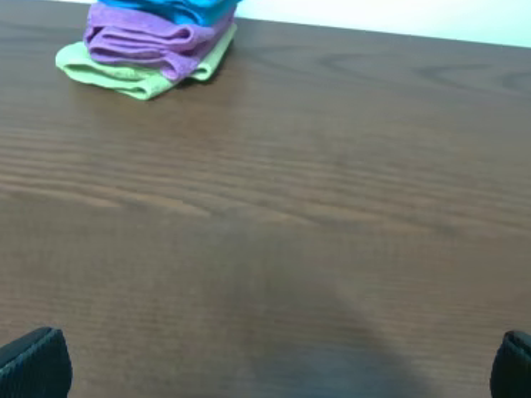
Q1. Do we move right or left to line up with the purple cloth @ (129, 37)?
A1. Left.

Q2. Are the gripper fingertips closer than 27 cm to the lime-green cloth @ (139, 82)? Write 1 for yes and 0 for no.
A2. 0

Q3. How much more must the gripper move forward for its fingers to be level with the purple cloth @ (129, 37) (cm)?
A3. 35.7 cm.

